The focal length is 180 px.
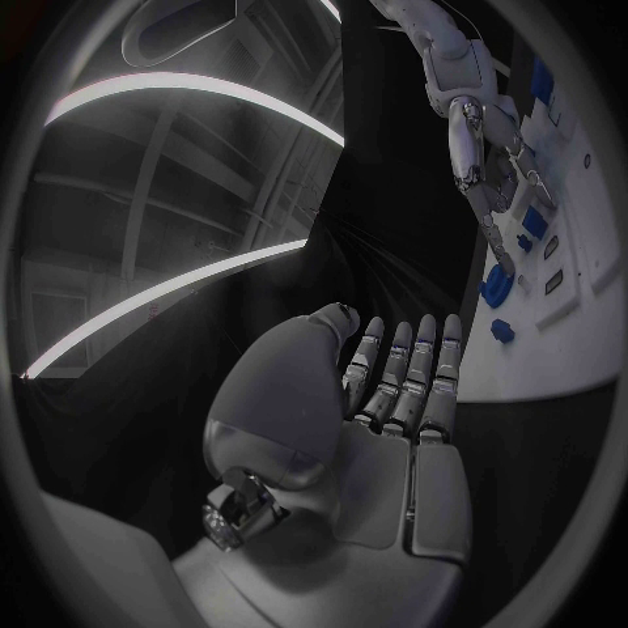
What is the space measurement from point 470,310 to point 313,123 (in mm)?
1832

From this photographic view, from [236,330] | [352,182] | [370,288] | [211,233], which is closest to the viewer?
[236,330]

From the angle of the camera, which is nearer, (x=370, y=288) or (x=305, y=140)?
(x=370, y=288)

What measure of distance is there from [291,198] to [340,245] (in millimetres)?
2011

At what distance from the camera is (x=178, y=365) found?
0.566 m

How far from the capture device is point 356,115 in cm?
110.8

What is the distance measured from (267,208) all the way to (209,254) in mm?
1035

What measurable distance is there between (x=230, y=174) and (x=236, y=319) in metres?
1.852

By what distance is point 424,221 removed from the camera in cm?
106.5

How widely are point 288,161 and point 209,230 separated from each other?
1.429 m

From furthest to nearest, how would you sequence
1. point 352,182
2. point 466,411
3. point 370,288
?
point 352,182, point 370,288, point 466,411

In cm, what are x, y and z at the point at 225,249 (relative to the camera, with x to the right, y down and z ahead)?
(-139.3, -80.4, 245.4)

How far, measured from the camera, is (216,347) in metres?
0.675

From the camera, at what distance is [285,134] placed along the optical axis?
2.065 meters

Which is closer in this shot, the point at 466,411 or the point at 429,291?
the point at 466,411

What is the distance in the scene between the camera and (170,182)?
4.274ft

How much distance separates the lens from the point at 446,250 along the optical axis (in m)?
0.991

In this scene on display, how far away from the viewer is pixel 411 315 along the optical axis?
898 millimetres

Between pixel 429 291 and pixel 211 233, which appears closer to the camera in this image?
pixel 429 291

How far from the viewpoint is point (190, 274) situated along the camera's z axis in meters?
1.276

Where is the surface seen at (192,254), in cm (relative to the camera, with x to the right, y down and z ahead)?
(-174.9, -68.6, 211.6)

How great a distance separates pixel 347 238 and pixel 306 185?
2.110 meters

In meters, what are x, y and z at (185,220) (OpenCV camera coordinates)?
(-1.670, -0.960, 1.783)
